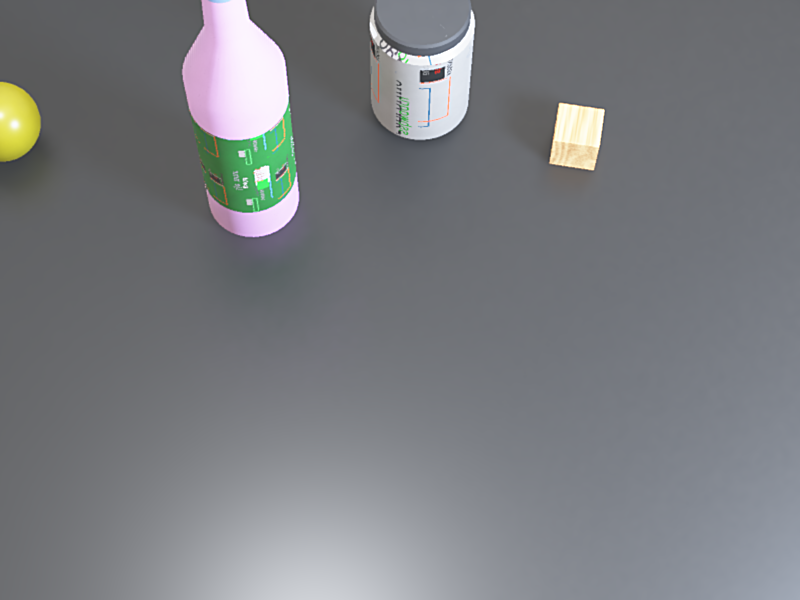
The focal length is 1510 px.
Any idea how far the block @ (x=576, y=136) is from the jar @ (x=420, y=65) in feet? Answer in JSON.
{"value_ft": 0.5}
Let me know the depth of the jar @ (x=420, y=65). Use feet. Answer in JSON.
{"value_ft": 4.0}
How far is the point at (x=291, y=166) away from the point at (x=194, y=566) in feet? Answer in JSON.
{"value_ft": 1.1}
